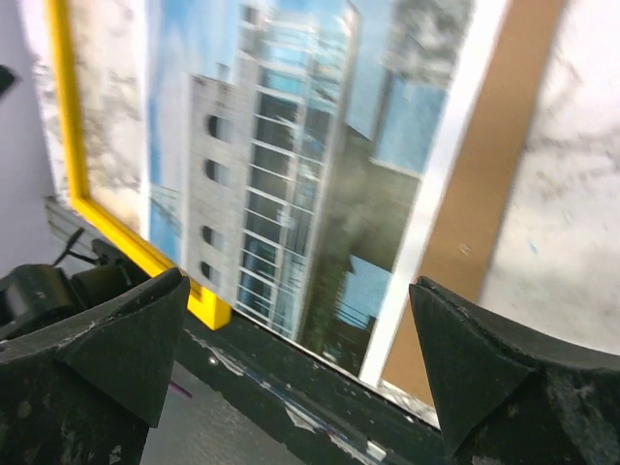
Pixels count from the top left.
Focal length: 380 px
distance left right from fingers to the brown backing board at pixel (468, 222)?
Right 9.2 centimetres.
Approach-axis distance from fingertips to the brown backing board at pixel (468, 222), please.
About 6.0 centimetres.
